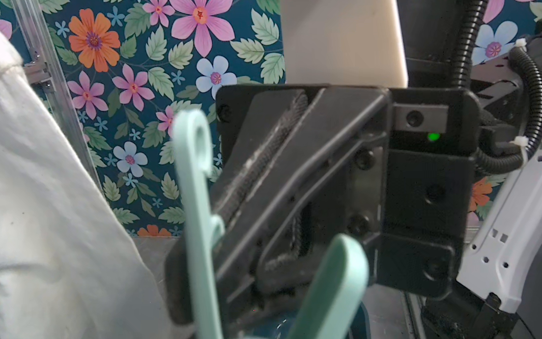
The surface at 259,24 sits 0.575 m from the camera.
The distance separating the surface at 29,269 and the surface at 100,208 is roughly 0.079 m.
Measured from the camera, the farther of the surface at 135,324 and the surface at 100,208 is the surface at 135,324.
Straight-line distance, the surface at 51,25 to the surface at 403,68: 0.760 m.
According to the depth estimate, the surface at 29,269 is 0.223 m from the camera.
